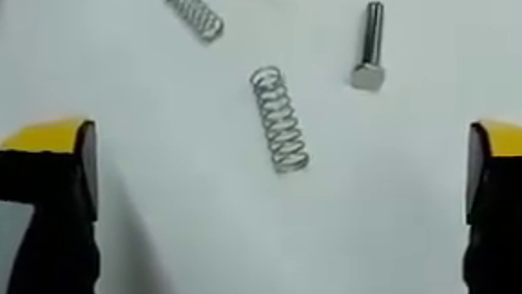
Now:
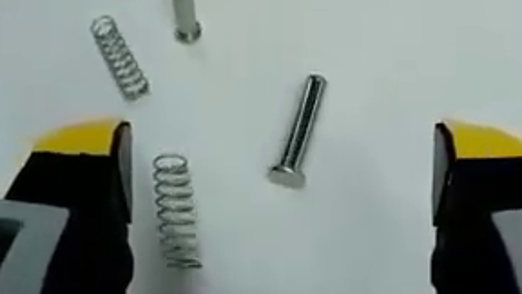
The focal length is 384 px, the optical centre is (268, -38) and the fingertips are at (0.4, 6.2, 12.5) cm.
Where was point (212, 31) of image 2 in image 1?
out of view
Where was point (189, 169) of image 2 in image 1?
[284, 81]
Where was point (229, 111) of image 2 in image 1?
[303, 38]
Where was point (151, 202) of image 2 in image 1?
[249, 115]
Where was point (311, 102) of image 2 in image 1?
[376, 17]
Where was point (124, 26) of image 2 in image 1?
out of view
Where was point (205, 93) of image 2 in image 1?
[279, 27]
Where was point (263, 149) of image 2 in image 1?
[341, 64]
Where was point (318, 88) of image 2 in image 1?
[378, 9]
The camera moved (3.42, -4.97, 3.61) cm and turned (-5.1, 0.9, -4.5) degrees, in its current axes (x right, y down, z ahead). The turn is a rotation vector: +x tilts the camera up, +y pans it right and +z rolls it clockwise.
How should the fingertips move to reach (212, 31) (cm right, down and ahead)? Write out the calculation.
Same point in image 1: out of view, so can't triangulate
Depth ≈ 22.5 cm
Right of the camera = (x - centre x) · depth / focal length = (212 - 268) · 22.5 / 384 = -3.3 cm
Down from the camera = (y - centre y) · depth / focal length = (31 - (-38)) · 22.5 / 384 = 4.0 cm
From the fingertips = (right, down, depth) - fingertips = (-3.3, 4.0, 22.5) - (0.4, 6.2, 12.5) = (-3.7, -2.2, 10.0) cm
Between the fingers? no
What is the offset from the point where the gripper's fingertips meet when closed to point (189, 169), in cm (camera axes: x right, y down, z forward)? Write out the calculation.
Same point in image 1: (284, 81)
Lens distortion: too large to triangulate
Depth ≈ 15.7 cm
Right of the camera ≈ -3.7 cm
Down from the camera ≈ 9.6 cm
From the fingertips = (right, down, depth) - fingertips = (-3.7, 9.6, 15.7) - (0.4, 6.2, 12.5) = (-4.1, 3.4, 3.2) cm
Between the fingers? no
